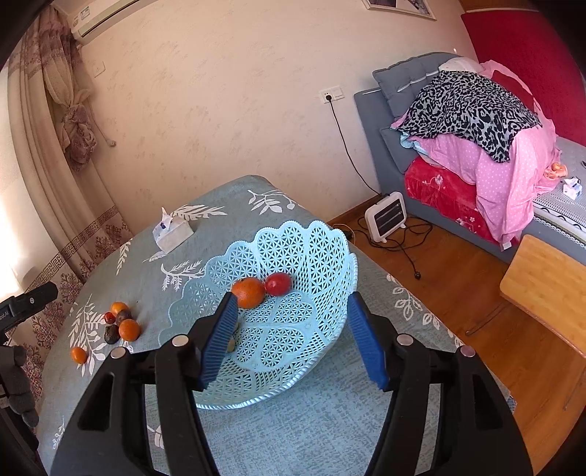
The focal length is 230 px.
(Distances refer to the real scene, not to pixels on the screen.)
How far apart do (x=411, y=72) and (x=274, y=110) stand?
1.081 metres

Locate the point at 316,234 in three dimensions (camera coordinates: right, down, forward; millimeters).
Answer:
(28, -6, 241)

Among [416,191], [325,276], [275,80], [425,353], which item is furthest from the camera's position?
[416,191]

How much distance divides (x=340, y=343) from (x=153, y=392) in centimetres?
22.7

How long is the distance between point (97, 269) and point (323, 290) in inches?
33.37

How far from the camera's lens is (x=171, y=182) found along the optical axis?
1.202 m

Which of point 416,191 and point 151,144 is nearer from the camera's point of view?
point 151,144

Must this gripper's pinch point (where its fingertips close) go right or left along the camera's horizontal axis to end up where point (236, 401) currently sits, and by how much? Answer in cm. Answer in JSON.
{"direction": "left", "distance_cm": 3.9}

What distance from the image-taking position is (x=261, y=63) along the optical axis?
1077mm

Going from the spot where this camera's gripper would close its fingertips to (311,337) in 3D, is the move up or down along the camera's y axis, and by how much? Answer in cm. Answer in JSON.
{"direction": "down", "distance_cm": 5.2}

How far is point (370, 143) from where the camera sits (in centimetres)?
150.7

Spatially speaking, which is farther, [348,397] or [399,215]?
[399,215]

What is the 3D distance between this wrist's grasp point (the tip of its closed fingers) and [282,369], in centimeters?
8.8

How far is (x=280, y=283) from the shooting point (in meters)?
0.245

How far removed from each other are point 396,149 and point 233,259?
1.451 m

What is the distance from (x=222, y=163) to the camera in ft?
4.172

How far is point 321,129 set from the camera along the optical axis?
54.59 inches

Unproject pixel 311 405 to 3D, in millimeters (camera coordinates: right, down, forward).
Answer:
(16, 121, 134)

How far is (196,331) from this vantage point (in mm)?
82

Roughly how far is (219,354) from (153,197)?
1.416 meters

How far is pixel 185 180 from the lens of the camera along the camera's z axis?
123.1 cm

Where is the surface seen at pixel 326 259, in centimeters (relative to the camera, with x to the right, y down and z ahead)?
(3.7, 2.0, 23.0)

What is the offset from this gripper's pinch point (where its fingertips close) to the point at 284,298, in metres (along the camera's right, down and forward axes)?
(-0.008, 0.029, 0.120)

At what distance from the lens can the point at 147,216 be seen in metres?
1.223

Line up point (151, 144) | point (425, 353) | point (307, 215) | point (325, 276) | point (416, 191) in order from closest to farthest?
point (425, 353), point (325, 276), point (307, 215), point (151, 144), point (416, 191)

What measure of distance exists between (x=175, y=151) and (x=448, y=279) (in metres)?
1.671

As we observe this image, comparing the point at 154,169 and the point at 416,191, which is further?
the point at 416,191
